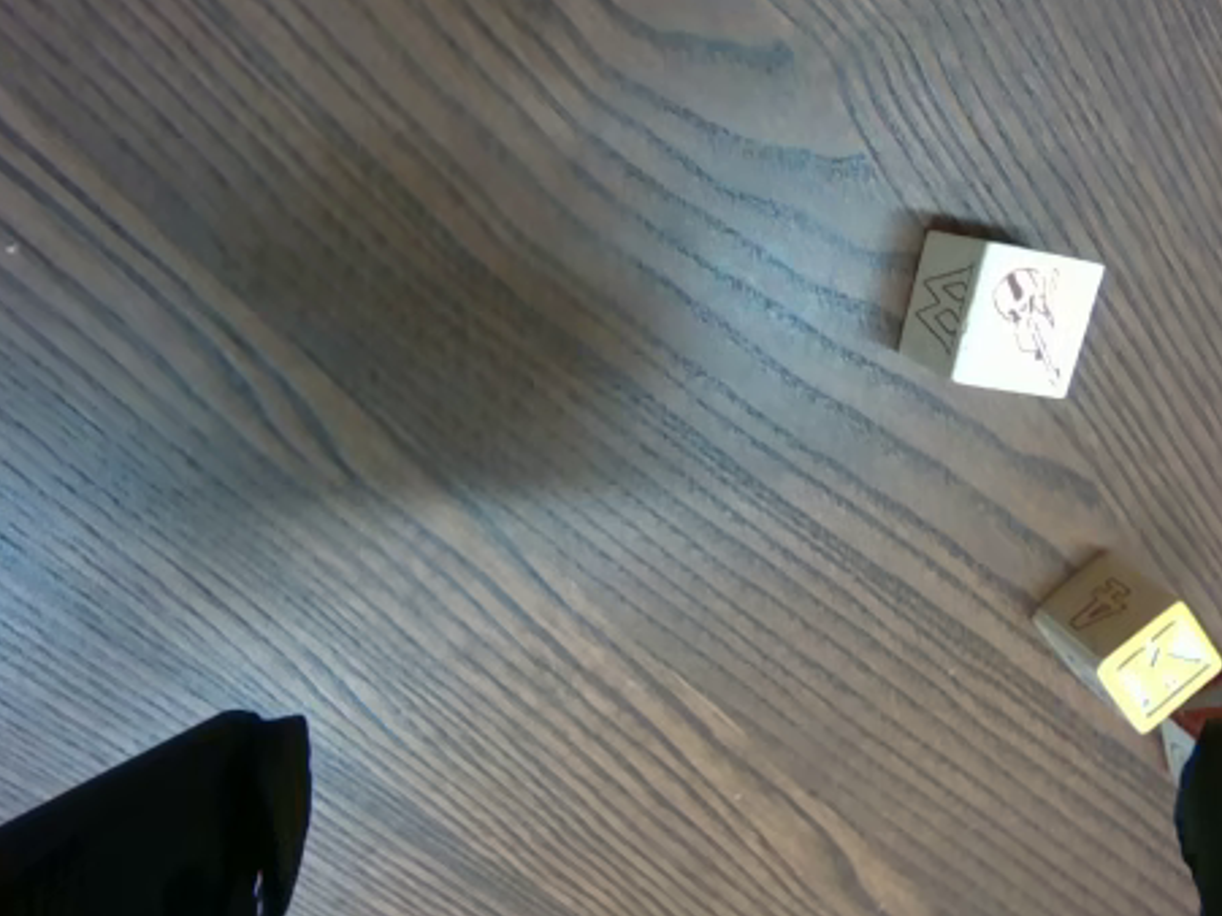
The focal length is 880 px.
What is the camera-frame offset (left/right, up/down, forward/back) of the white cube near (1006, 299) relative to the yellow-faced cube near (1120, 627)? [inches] left 1.7 inches, up 3.1 inches and back 1.6 inches
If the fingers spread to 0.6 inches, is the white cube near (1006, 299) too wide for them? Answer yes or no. yes
